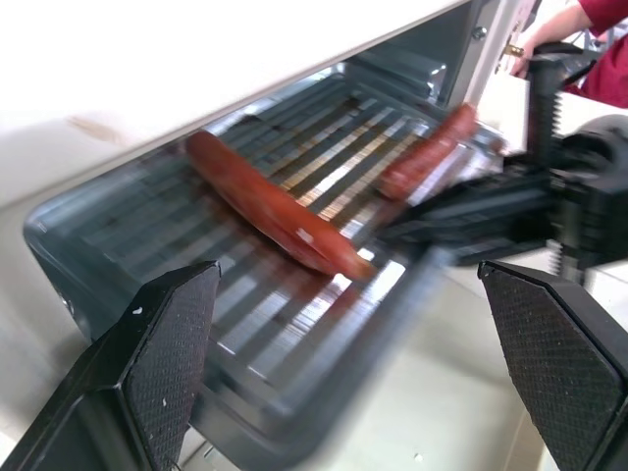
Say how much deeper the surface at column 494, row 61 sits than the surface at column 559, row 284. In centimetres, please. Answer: 16
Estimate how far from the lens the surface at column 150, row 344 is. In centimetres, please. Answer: 6
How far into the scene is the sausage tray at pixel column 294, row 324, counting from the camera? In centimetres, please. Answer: 14
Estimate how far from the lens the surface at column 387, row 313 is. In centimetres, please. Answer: 15
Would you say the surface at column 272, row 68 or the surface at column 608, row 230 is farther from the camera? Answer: surface at column 608, row 230
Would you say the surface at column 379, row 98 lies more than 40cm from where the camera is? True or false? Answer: False
